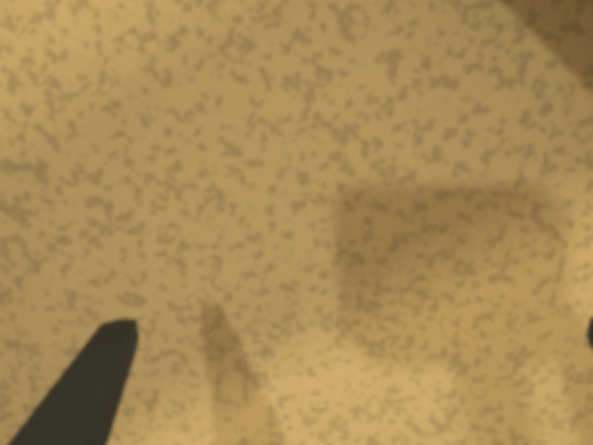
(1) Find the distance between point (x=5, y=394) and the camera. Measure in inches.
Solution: ~6.2 inches
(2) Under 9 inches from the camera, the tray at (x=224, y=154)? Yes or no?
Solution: Yes
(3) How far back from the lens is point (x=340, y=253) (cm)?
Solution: ~14.1 centimeters
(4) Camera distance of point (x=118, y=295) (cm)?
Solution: ~14.6 centimeters
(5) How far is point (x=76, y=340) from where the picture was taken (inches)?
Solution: ~6.0 inches
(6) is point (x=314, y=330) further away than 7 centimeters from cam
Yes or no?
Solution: Yes
